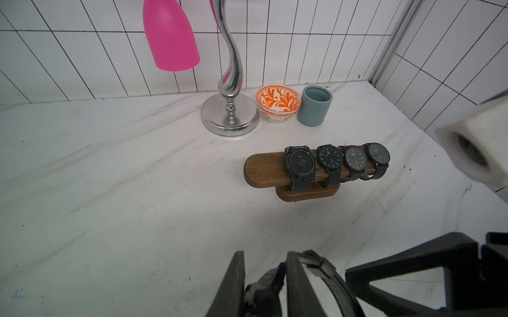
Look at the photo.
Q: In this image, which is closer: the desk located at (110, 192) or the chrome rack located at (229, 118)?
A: The desk is nearer.
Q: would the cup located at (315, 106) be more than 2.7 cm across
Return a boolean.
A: True
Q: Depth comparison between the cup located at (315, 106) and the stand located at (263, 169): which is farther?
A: The cup sits farther back.
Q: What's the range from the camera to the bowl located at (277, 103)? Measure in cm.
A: Approximately 48.2 cm.
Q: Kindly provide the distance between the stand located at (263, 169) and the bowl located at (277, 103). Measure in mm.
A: It's about 268 mm.
